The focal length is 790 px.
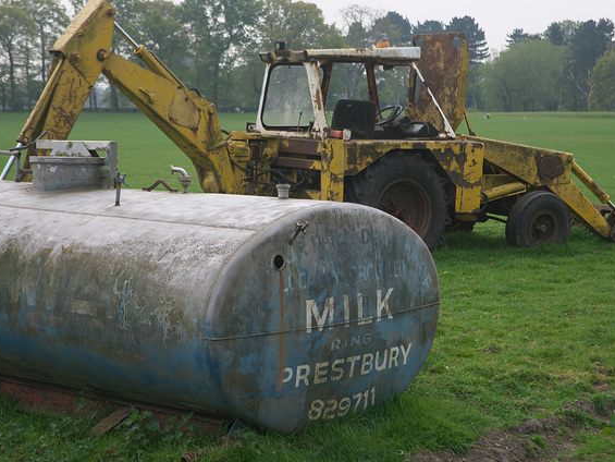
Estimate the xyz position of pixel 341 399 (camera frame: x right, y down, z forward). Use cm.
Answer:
(19, 96, 449)

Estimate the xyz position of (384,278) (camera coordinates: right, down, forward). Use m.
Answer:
(0.45, 0.28, 4.61)

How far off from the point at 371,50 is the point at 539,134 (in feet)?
139

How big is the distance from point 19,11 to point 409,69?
229 ft

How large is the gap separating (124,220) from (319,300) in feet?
4.02

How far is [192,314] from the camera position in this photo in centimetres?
382

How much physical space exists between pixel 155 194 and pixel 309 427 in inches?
73.5

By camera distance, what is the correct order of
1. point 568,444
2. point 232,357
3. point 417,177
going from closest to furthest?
1. point 232,357
2. point 568,444
3. point 417,177

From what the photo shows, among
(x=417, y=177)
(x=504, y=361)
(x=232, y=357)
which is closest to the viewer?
(x=232, y=357)

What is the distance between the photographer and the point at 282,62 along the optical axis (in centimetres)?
1069

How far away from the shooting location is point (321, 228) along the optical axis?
427 centimetres

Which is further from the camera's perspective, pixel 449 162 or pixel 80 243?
pixel 449 162

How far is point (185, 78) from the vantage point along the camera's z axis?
7724 centimetres

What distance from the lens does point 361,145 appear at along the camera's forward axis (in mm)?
9791

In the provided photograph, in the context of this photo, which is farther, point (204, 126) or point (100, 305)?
point (204, 126)

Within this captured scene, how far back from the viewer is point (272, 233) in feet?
13.1

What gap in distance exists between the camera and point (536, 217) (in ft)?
36.8

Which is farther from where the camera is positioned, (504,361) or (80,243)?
(504,361)

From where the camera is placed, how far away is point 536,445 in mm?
4664

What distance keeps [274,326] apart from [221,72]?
7800 cm

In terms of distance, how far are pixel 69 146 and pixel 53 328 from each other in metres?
1.69

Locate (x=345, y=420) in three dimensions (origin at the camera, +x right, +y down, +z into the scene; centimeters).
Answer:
(22, 109, 455)

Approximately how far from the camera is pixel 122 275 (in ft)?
13.5
